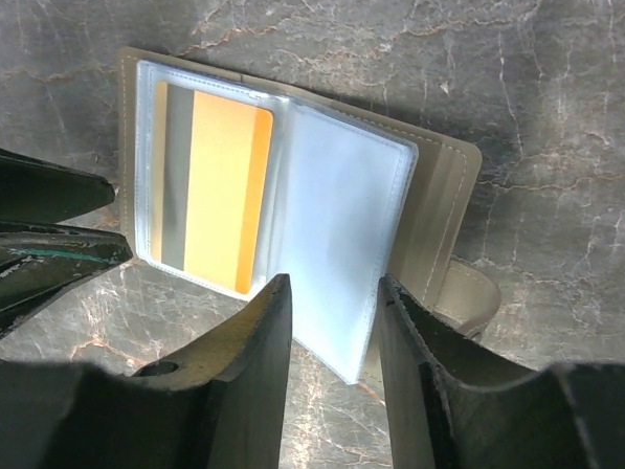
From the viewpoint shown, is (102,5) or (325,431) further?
(325,431)

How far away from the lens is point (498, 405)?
0.04m

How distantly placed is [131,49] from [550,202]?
184 millimetres

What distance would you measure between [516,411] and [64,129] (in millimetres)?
250

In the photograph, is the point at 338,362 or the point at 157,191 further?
the point at 157,191

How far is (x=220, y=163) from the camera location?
0.19m

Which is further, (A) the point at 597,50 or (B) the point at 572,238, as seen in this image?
(B) the point at 572,238

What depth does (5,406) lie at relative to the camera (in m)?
0.03

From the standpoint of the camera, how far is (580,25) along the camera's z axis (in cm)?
13.5

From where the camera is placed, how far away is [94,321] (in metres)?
0.28

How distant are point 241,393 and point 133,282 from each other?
20.1 centimetres

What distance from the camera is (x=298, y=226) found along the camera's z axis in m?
0.18

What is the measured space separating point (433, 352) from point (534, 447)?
4.5cm

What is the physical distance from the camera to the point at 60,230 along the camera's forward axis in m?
0.18

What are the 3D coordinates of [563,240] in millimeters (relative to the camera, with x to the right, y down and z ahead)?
(91, 2, 159)

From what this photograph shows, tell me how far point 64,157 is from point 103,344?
114mm

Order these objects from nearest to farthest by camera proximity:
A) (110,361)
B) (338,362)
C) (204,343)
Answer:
(204,343) → (338,362) → (110,361)

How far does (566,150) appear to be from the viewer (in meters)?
0.15

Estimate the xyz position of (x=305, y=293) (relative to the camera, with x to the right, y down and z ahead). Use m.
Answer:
(-0.003, 0.024, 0.187)

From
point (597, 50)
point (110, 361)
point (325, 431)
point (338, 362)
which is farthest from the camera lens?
point (110, 361)

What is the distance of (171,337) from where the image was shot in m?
0.26

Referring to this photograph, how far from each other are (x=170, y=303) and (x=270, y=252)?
0.272 ft

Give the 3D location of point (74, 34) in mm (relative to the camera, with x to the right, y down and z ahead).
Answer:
(-108, -91, 211)
